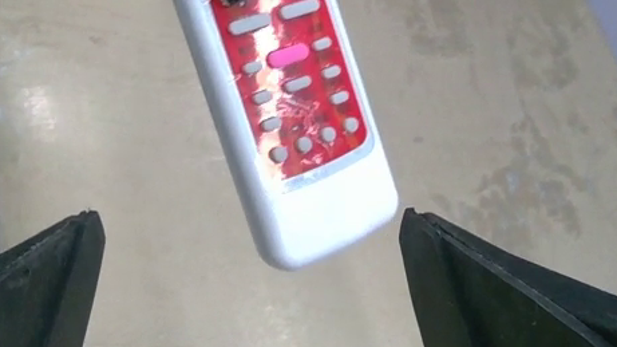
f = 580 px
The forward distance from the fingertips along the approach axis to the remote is 0.060 meters.
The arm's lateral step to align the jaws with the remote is 0.006 meters to the right.
